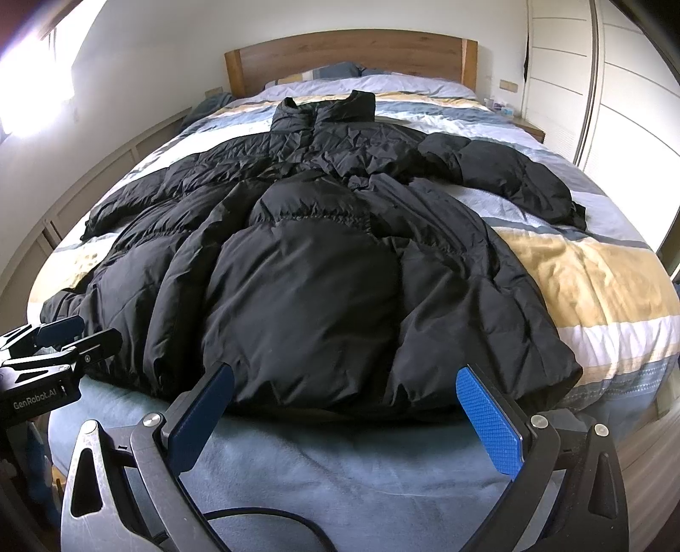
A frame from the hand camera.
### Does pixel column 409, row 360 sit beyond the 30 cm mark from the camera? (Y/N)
N

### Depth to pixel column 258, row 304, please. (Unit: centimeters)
~16.2 cm

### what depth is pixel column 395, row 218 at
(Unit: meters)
~0.249 m

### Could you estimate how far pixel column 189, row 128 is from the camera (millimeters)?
~932 mm

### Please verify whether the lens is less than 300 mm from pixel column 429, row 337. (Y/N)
Y

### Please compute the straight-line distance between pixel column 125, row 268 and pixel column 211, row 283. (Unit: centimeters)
~12.2 cm

